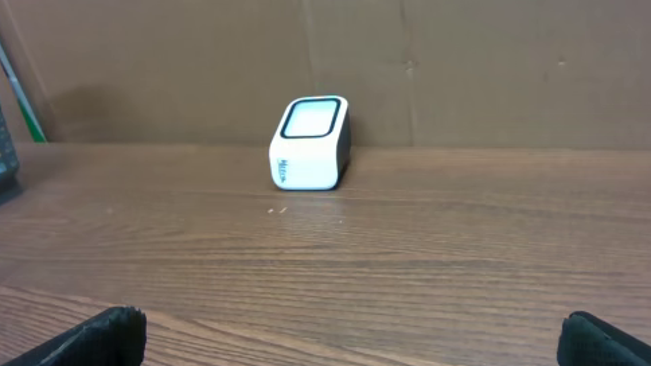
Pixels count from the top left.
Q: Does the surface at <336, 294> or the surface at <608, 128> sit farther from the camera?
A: the surface at <608, 128>
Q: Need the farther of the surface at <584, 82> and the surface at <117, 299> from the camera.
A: the surface at <584, 82>
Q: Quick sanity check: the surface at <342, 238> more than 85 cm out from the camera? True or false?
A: false
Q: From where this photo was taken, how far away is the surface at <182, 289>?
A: 42.7 cm
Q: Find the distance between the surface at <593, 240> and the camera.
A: 39.0 cm
